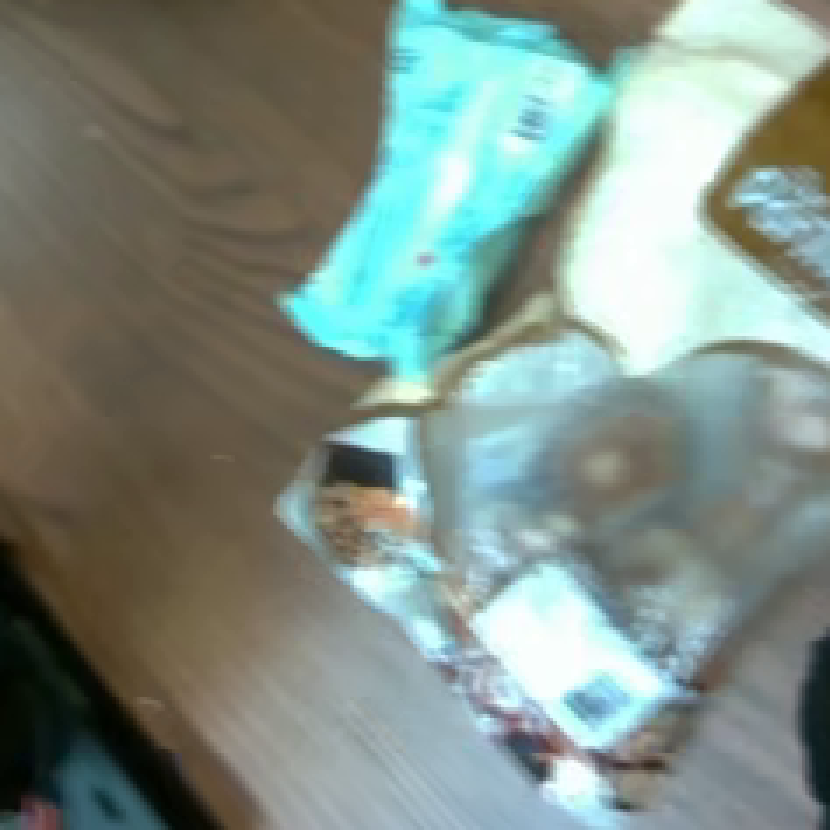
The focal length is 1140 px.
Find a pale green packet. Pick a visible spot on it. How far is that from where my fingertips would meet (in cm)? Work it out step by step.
Where the fingertips would meet: at (281, 675), depth ≈ 9.5 cm
Pale green packet: at (499, 92), depth ≈ 34.5 cm
Ahead = object depth - fingertip depth = 34.5 - 9.5 = 25.0 cm
Right of the fingertips ≈ 6.5 cm
Down from the fingertips ≈ -8.5 cm
Distance = sqrt(ahead^2 + right^2 + down^2) = sqrt(25.0^2 + 6.5^2 + (-8.5)^2) = 27.2 cm
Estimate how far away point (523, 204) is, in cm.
34.1
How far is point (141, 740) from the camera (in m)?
0.449
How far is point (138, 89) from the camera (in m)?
0.467
